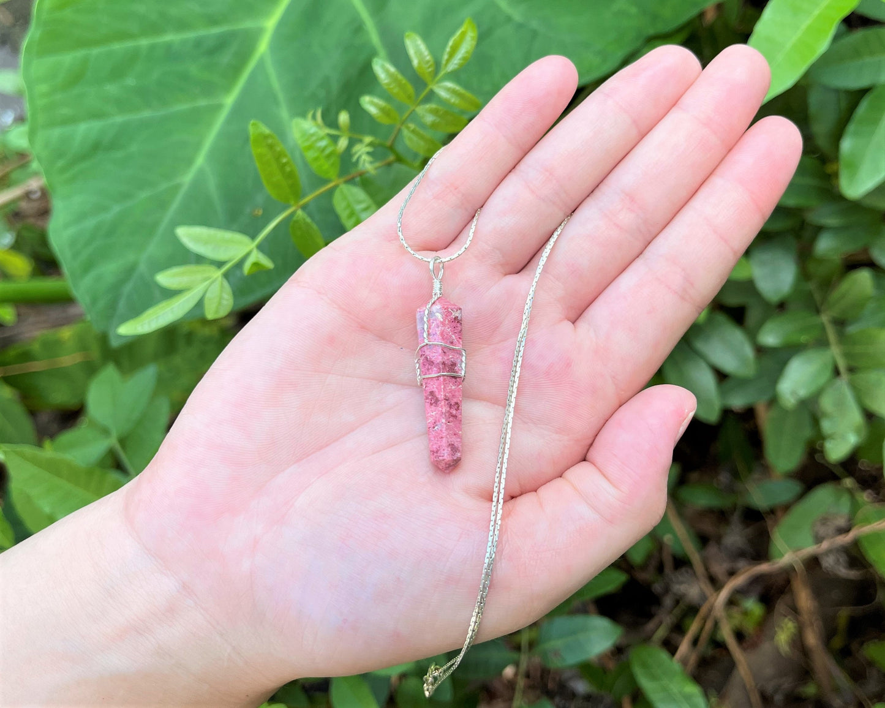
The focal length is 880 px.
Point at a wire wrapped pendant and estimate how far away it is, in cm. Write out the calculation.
Location: (441, 372)
Endpoints: (436, 258), (445, 471)
Size in pixels = sqrt((445 - 436)^2 + (471 - 258)^2) = 213 px
True size ≈ 4.9 cm
Distance = focal length * true size / size in pixels = 880 * 4.9 / 213 = 20.2 cm
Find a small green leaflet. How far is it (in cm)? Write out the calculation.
Location: (274, 164)
Endpoints: (253, 120), (293, 204)
Size in pixels = sqrt((293 - 253)^2 + (204 - 120)^2) = 93 px
True size ≈ 2.1 cm
Distance = focal length * true size / size in pixels = 880 * 2.1 / 93 = 19.9 cm
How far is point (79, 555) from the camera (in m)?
0.200
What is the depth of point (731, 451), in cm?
27.8
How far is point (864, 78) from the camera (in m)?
0.207
